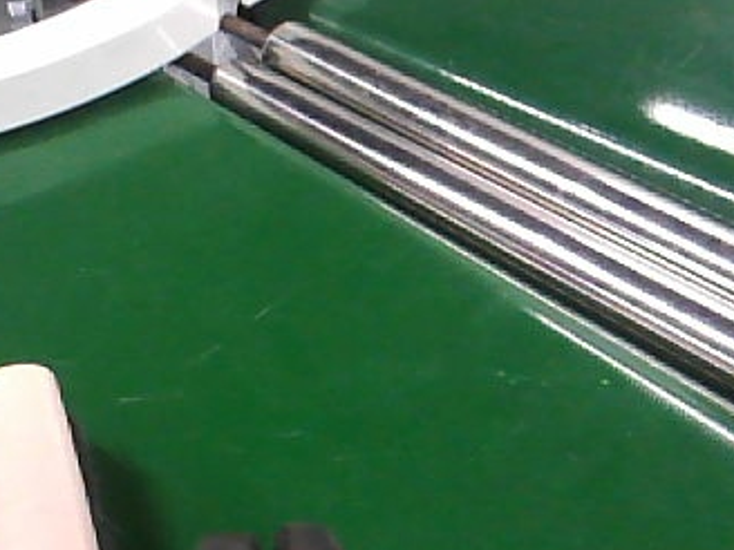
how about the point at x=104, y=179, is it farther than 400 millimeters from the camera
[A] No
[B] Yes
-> B
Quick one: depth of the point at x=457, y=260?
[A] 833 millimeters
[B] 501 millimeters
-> B
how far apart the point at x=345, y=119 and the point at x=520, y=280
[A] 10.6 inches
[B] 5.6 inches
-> B
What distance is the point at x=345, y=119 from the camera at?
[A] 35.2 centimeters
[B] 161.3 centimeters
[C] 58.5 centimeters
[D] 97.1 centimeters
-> C
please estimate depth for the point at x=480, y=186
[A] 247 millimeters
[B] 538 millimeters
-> B
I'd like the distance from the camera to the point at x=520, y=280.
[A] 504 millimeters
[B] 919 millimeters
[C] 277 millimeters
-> A
